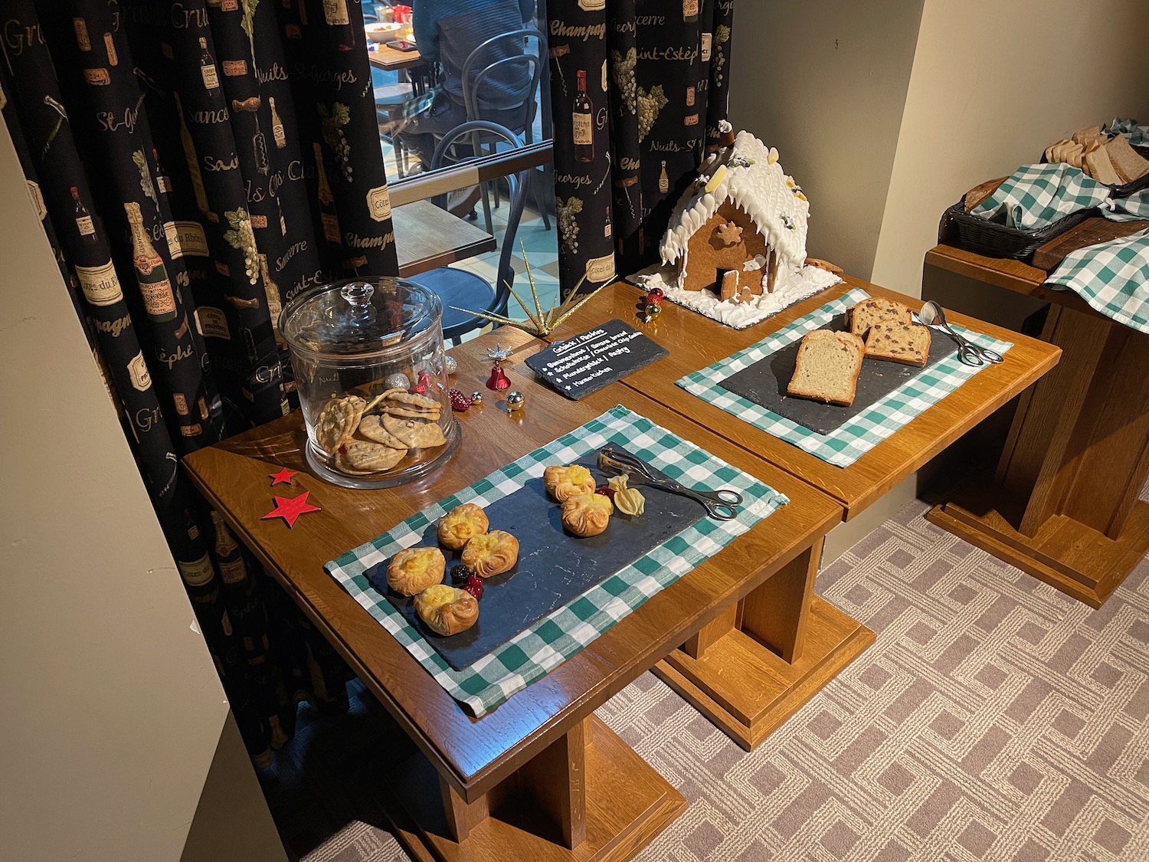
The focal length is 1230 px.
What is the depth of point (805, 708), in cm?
209.6
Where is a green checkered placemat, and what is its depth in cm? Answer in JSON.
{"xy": [597, 599], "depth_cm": 142.9}
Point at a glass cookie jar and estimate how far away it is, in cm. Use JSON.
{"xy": [371, 381], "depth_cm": 167.4}
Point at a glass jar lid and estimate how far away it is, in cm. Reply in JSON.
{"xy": [360, 316], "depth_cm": 168.2}
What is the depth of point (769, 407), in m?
1.720
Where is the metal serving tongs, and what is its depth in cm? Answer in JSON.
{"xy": [647, 477], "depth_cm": 158.4}
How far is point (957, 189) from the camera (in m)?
2.156
